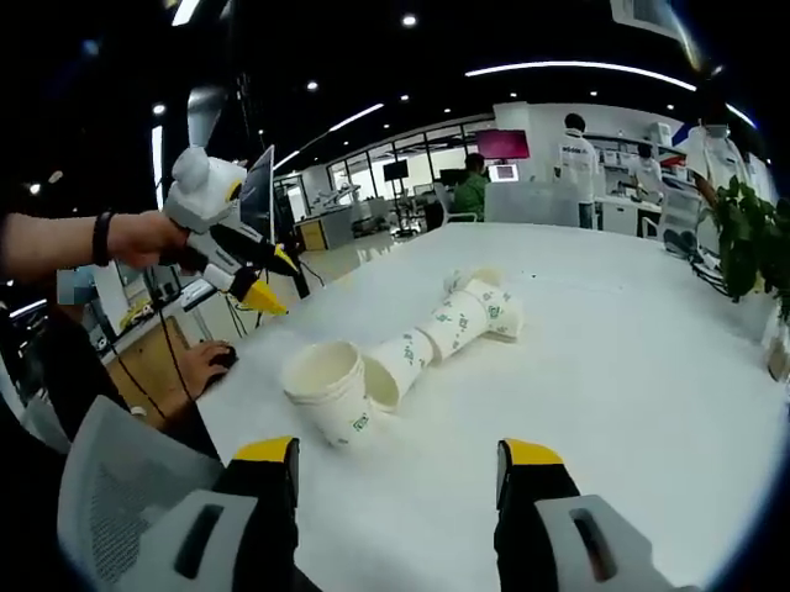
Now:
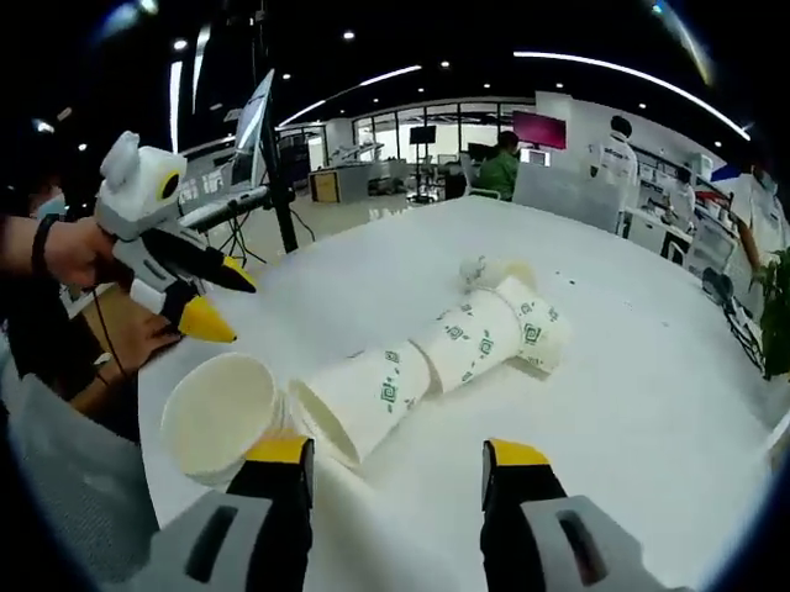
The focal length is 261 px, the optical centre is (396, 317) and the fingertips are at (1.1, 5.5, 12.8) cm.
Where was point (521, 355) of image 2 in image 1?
[491, 329]
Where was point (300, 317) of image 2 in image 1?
[327, 334]
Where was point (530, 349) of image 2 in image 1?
[495, 322]
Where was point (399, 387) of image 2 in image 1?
[414, 352]
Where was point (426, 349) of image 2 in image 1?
[427, 331]
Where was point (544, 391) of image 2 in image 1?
[513, 350]
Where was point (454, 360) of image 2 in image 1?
[445, 335]
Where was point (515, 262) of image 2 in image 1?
[481, 269]
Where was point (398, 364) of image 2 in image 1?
[411, 340]
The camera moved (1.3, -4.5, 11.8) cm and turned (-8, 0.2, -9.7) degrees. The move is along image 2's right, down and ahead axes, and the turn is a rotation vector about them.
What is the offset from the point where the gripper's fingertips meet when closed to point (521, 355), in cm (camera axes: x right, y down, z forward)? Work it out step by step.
Match in image 1: (491, 329)
Lens distortion: small
With the camera's turn undone = (491, 329) rotated by (8, -0.2, 9.7) degrees = (490, 308)
Shift in y = 308 - 355 = -47 px
Pixels from centre = 308 - 317 = -9 px
Depth = (focal length × move down - pixels from centre × move ahead) / shift = (261 × (-4.5) - (-9) × 11.8) / (-47) = (-1174.5 - (-106.2)) / (-47) = -1068.3 / (-47) = 22.7 cm
Right of the camera ≈ 12.0 cm
Down from the camera ≈ 3.6 cm
Offset = (right, down, depth) - fingertips = (12.0, 3.6, 22.7) - (1.1, 5.5, 12.8) = (10.9, -1.9, 9.9) cm
Is that point where the fingertips would close? no
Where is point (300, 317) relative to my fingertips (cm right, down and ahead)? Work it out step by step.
Match in image 1: (327, 334)
Lens distortion: too large to triangulate
Estimated depth ≈ 32.6 cm
Right of the camera ≈ -12.6 cm
Down from the camera ≈ 0.0 cm
Offset = (right, down, depth) - fingertips = (-12.6, 0.0, 32.6) - (1.1, 5.5, 12.8) = (-13.7, -5.5, 19.8) cm
Is that point where the fingertips would close? no
